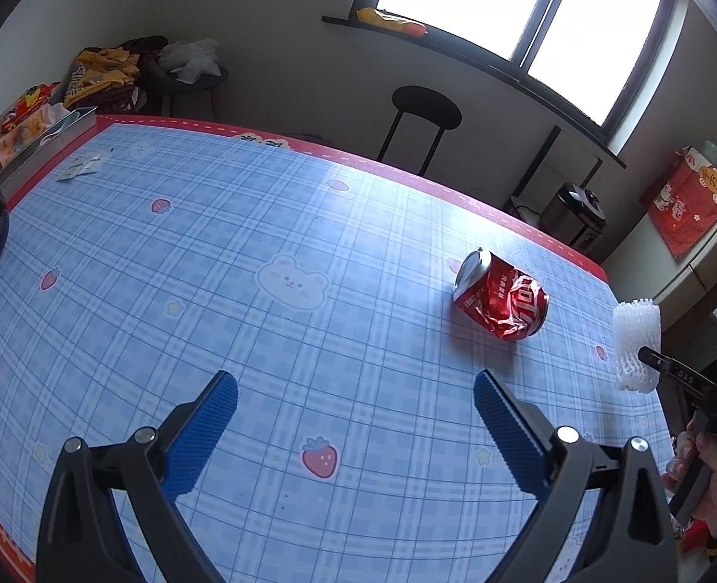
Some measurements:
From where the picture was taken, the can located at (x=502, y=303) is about 27.4 cm away.
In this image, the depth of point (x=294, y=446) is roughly 18.2 cm.
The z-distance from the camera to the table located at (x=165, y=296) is 21.8 cm.
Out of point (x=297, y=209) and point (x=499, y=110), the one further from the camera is point (x=499, y=110).
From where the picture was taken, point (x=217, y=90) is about 89.3 cm away.
